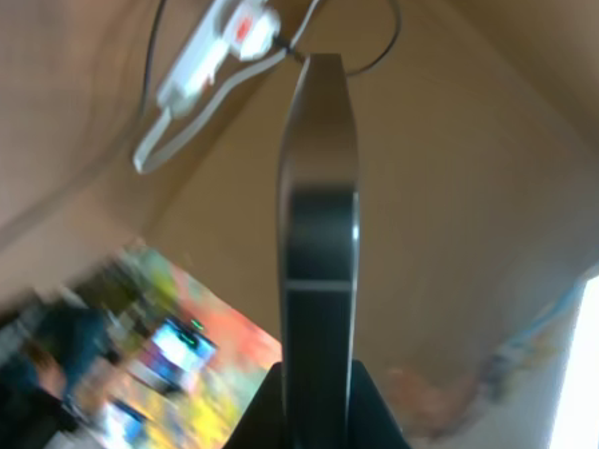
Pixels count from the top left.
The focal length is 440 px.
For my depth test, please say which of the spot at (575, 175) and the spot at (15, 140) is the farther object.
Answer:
the spot at (575, 175)
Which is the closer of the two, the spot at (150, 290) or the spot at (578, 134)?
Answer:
the spot at (578, 134)
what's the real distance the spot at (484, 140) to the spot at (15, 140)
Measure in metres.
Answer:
0.772 metres
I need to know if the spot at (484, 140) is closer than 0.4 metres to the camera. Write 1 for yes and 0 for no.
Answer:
0
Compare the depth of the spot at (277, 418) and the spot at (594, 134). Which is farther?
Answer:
the spot at (594, 134)
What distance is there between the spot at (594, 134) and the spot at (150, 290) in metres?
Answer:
2.240 metres
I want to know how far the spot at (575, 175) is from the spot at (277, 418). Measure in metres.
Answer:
0.951 metres
